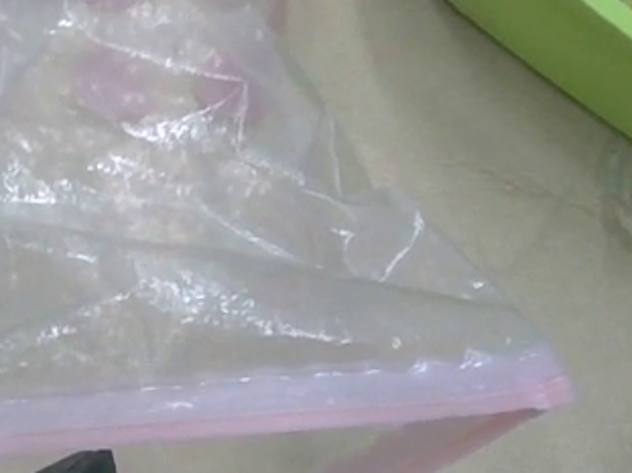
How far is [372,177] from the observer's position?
304 millimetres

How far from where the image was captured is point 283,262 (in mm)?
197

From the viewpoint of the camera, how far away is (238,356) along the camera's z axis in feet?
0.609

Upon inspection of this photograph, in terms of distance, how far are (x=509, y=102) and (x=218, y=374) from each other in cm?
18.9

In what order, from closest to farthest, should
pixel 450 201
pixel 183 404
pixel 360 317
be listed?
pixel 183 404
pixel 360 317
pixel 450 201

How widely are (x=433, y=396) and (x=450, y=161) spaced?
14.3 cm

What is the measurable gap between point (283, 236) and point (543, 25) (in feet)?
0.428

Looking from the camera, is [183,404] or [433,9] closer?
[183,404]

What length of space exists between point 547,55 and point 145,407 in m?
0.200

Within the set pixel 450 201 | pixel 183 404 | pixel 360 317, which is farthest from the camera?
pixel 450 201

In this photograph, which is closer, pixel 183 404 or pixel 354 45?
pixel 183 404

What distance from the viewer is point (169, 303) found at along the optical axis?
0.610 feet

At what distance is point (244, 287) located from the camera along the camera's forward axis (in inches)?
7.50

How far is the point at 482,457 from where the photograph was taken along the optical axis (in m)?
0.291

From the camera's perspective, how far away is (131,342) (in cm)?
18.3

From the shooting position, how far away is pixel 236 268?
192 mm

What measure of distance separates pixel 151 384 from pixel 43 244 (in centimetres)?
4.1

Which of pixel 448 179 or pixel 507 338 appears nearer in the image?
pixel 507 338

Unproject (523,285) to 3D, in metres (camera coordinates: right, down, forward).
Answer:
(0.074, 0.017, 0.309)

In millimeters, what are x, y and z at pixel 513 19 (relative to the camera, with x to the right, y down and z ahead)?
(67, -73, 293)

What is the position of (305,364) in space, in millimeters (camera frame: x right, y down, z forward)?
(-2, 27, 185)

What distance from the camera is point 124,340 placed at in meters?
0.182

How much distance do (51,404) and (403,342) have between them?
2.84 inches
